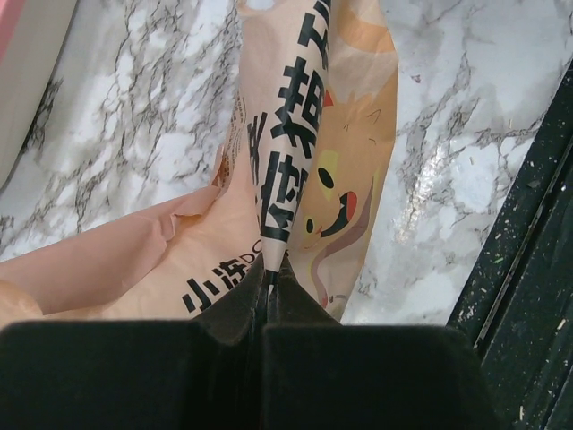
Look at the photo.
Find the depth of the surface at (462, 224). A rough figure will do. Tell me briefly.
The surface at (462, 224) sits about 28 cm away.
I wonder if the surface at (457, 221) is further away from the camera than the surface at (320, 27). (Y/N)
Y
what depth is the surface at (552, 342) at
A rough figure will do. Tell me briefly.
Around 27 cm.
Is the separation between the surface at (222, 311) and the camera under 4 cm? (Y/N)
N
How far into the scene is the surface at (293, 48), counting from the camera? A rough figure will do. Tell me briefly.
The camera is 11 cm from the surface at (293, 48).
